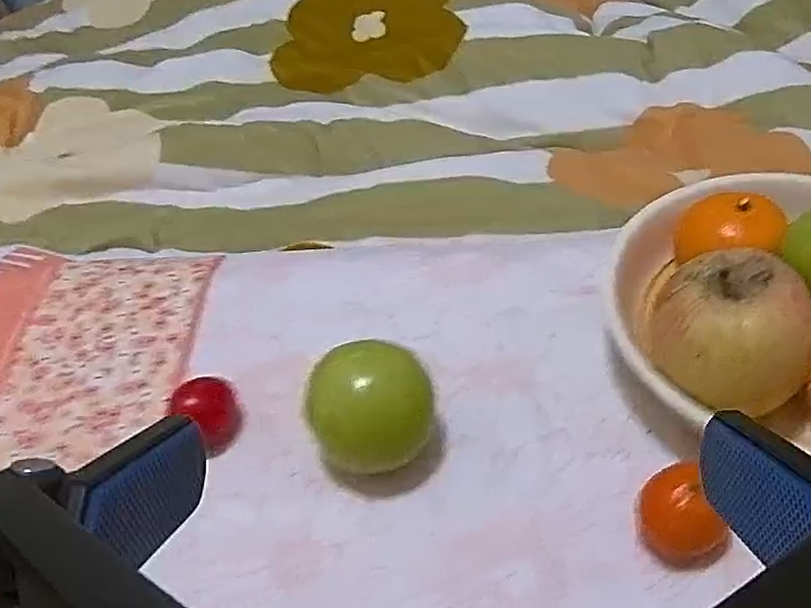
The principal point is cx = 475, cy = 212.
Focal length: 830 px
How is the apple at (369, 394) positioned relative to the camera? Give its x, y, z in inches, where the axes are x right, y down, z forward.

[-1.3, 2.5, 12.8]

